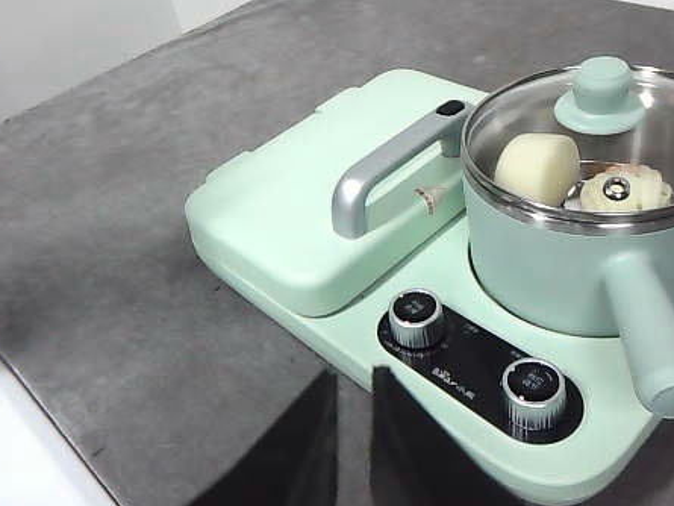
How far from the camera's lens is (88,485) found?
45.4 cm

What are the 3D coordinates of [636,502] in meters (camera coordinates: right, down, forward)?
(0.165, 0.137, 0.380)

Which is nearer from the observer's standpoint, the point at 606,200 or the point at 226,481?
the point at 226,481

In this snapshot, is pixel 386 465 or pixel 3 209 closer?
pixel 386 465

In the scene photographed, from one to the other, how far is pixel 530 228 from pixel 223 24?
752 millimetres

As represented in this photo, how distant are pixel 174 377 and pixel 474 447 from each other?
0.789 feet

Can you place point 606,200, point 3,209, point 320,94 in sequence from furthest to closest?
point 320,94 → point 3,209 → point 606,200

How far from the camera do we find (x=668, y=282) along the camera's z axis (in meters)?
0.37

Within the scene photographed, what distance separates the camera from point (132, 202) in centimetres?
68.7

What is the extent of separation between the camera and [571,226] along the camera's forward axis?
35.1cm

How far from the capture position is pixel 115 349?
1.770ft

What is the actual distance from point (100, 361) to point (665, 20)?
2.299 feet

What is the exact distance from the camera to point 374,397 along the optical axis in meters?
0.12

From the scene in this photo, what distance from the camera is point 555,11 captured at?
32.97 inches

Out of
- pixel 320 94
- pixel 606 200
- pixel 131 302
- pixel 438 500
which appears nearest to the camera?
pixel 438 500

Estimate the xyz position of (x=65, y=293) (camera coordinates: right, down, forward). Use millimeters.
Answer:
(-235, 35, 601)

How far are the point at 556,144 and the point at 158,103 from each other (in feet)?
1.82

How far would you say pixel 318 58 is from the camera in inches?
33.79

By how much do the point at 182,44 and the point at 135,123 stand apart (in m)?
0.21

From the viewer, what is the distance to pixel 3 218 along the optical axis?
2.315 ft

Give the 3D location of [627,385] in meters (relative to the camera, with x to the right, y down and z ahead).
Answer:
(0.158, 0.072, 0.371)

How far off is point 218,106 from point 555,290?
0.53m
